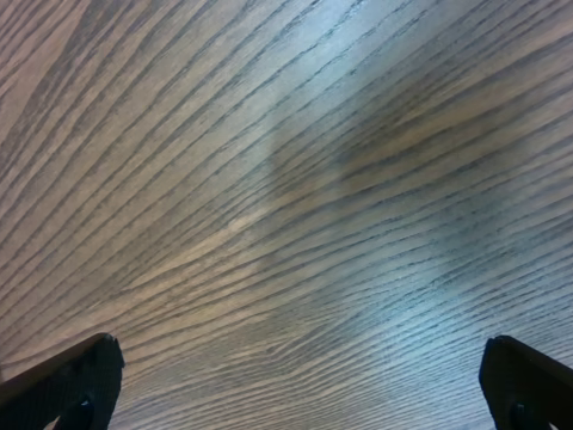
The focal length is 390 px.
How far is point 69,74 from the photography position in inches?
7.54

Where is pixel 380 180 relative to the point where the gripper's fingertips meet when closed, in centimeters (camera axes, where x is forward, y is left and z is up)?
(7.7, -3.9, 5.0)

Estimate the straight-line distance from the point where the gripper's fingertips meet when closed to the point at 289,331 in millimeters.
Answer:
123

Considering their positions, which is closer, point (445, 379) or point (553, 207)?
point (553, 207)

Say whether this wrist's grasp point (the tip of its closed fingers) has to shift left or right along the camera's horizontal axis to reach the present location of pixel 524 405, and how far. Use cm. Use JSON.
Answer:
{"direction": "right", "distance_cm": 4.6}

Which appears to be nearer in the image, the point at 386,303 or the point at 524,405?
the point at 524,405

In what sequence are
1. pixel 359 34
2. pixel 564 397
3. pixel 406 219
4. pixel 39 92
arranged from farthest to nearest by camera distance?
1. pixel 39 92
2. pixel 406 219
3. pixel 359 34
4. pixel 564 397

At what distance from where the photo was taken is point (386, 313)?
0.195 m

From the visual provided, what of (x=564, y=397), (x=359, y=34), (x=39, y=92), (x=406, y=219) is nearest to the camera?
(x=564, y=397)

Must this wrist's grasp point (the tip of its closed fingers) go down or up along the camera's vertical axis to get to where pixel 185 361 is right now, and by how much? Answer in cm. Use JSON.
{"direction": "down", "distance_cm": 5.6}

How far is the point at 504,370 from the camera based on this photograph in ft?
0.274

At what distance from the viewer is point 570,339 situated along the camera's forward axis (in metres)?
0.177

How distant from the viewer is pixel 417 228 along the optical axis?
176mm

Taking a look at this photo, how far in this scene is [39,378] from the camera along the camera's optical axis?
70 mm

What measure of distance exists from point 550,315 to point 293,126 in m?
0.148

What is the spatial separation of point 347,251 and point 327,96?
74 millimetres

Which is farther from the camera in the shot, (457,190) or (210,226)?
(210,226)

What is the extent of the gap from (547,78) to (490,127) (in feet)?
0.085

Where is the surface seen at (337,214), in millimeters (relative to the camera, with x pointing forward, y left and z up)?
(183, -24, 0)

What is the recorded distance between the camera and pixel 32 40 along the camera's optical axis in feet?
0.622

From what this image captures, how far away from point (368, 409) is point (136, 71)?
0.217 meters

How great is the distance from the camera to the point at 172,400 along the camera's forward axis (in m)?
0.257

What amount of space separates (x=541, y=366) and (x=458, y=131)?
109 millimetres

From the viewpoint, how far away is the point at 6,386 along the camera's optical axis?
0.221 feet

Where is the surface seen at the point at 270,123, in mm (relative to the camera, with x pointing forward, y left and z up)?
(176, 7, 41)

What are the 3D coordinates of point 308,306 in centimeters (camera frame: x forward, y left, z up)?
(20.5, -1.2, -4.8)

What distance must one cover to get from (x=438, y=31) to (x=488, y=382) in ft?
0.409
